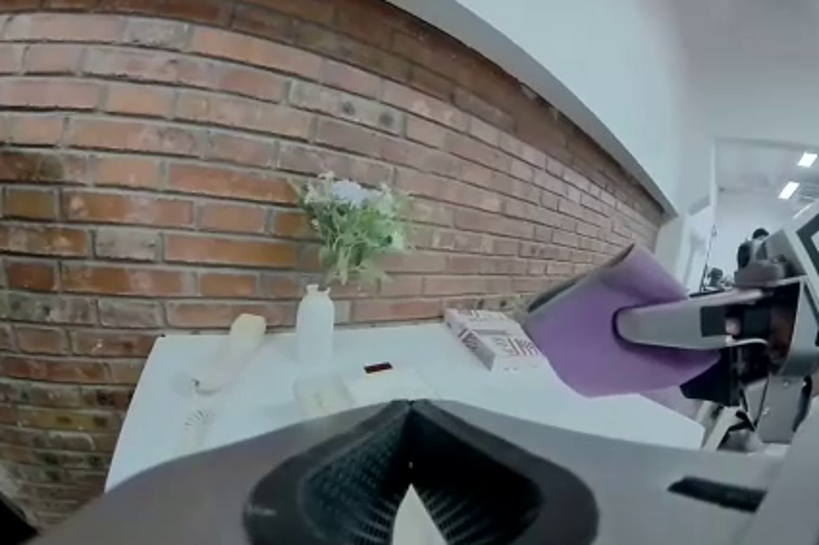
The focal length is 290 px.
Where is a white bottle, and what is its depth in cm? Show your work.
Pixel: (317, 314)
Opposite edges: (316, 285), (316, 361)
Size in pixels = 361 − 285 = 76 px
Physical size ≈ 12.5 cm
Depth = focal length × physical size / size in pixels = 290 × 12.5 / 76 = 47.7 cm
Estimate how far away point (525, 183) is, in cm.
84.1
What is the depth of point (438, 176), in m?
0.666
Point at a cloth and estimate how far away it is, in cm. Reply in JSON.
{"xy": [569, 324], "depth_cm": 20.7}
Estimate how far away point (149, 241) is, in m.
0.390
